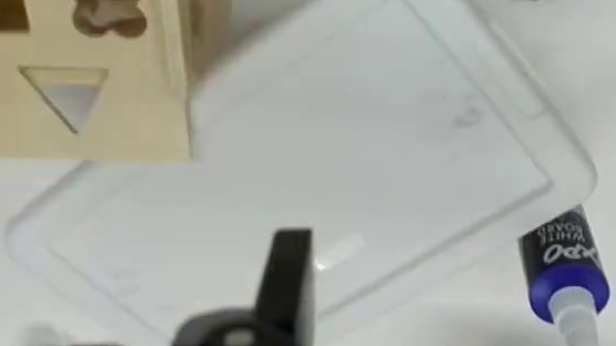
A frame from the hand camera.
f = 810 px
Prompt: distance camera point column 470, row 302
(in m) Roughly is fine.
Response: ~0.68m

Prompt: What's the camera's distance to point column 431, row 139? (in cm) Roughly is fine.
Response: ~48cm

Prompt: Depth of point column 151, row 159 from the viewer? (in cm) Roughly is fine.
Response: ~48cm

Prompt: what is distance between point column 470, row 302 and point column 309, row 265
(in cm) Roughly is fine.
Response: ~56cm

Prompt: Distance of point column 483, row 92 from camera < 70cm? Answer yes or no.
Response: Yes

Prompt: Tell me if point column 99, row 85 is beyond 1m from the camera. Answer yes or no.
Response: No

